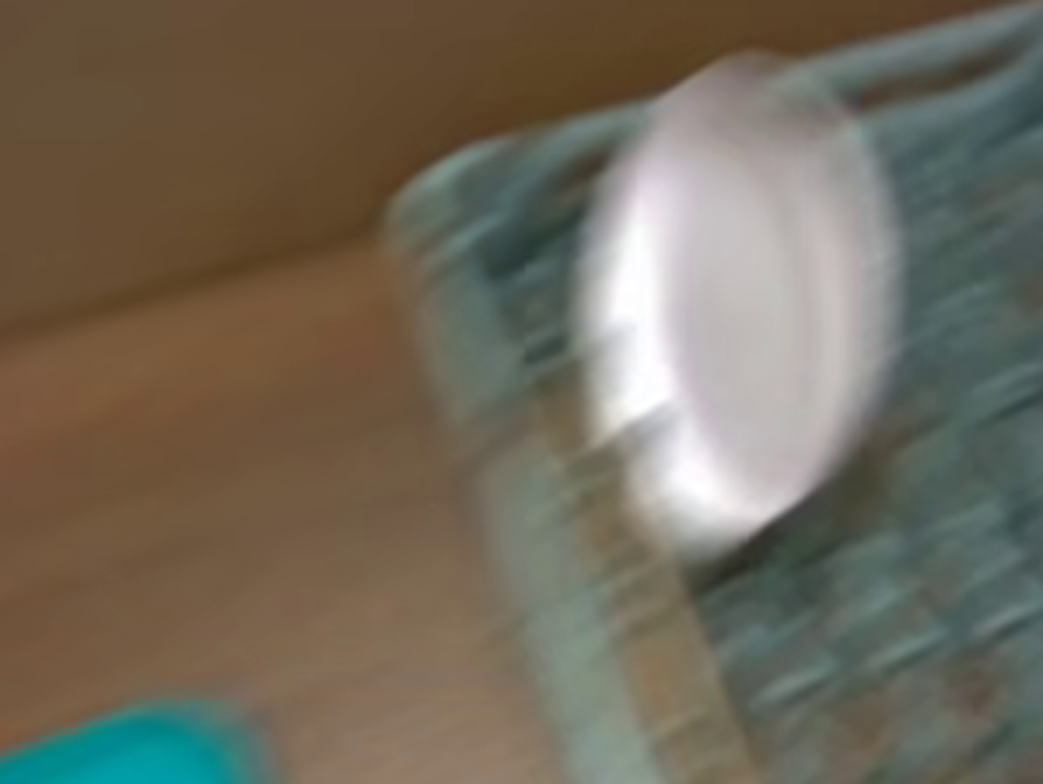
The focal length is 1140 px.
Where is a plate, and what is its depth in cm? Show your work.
Pixel: (736, 285)
Endpoints: (710, 68), (767, 527)
Size in pixels = √((767 − 710)² + (527 − 68)²) = 463 px
Real size ≈ 17.4 cm
Depth = focal length × real size / size in pixels = 1140 × 17.4 / 463 = 42.8 cm
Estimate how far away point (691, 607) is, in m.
0.528
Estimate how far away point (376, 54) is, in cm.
54.8
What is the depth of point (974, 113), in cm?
59.7
